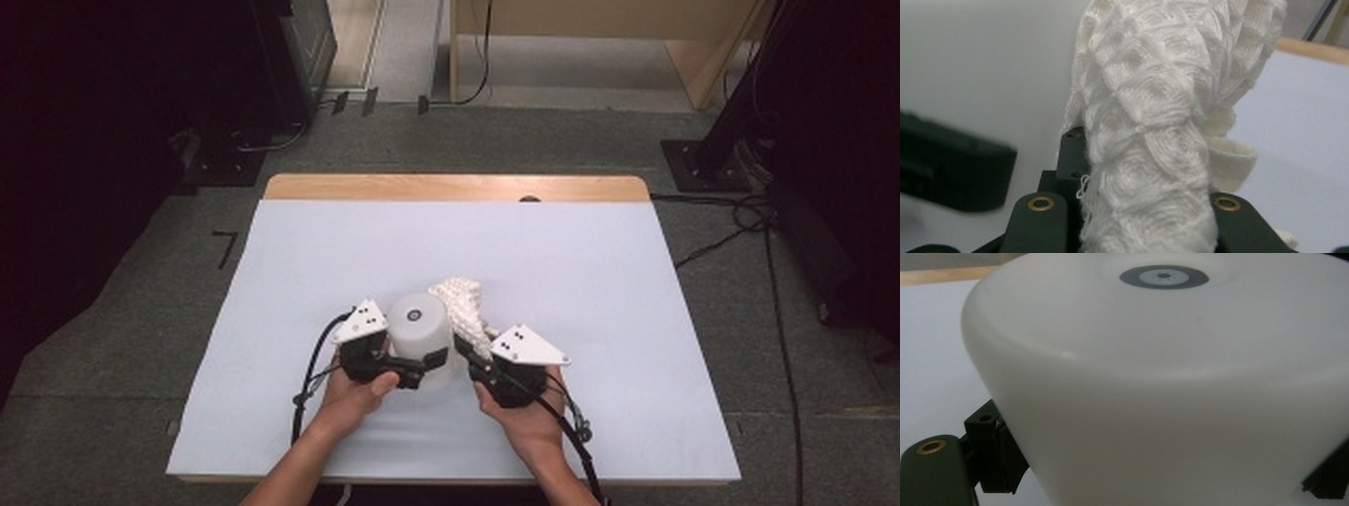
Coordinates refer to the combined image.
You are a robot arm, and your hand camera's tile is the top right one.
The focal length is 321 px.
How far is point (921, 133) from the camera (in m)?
0.089
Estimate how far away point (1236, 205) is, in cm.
7.8
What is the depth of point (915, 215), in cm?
22.5
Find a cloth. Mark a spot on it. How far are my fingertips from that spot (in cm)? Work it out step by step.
Where the fingertips would meet: pixel (1115, 154), depth: about 11.2 cm
Cloth: pixel (1161, 128), depth: about 6.2 cm
Ahead = object depth - fingertip depth = 6.2 - 11.2 = -5.0 cm
Right of the fingertips: about 0.5 cm
Down from the fingertips: about -0.8 cm
Distance = sqrt(ahead^2 + right^2 + down^2) = sqrt((-5.0)^2 + 0.5^2 + (-0.8)^2) = 5.1 cm
